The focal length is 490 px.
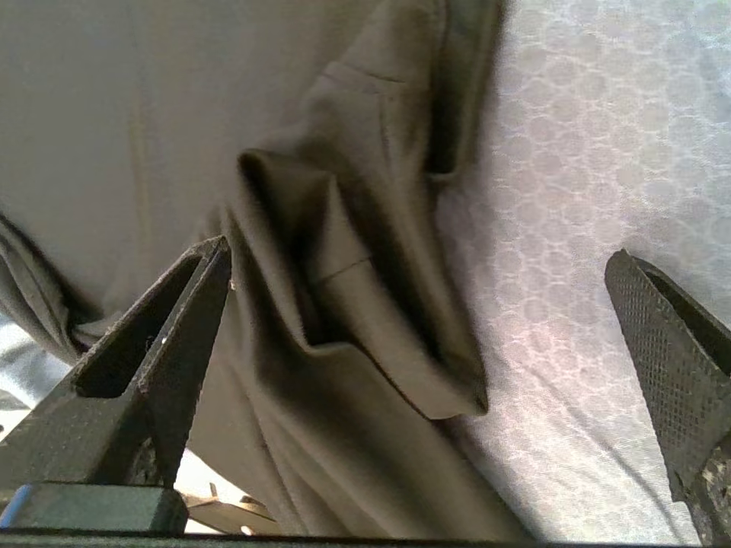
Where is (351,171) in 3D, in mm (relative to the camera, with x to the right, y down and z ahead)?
(-4, -28, 135)

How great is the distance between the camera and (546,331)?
13.9 cm

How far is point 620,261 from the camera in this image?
0.12 meters

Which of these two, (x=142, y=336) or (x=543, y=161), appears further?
(x=543, y=161)

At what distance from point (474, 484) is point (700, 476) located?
90 mm

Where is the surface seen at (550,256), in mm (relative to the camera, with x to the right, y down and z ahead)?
(51, -5, 134)

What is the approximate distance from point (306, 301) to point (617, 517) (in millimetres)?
110

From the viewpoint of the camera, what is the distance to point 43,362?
1.334ft

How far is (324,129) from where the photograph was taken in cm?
13.4

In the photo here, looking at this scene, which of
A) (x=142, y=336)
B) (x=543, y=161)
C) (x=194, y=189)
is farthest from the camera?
(x=194, y=189)

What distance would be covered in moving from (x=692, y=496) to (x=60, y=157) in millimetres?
336

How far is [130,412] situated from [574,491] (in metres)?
0.13

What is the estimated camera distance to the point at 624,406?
0.13 m

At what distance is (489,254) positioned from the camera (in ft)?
0.48

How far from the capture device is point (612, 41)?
0.374ft

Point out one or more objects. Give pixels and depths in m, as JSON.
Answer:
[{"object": "garment", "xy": [362, 319], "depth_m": 0.144}]

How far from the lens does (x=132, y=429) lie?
72mm

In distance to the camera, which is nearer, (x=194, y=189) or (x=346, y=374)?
(x=346, y=374)
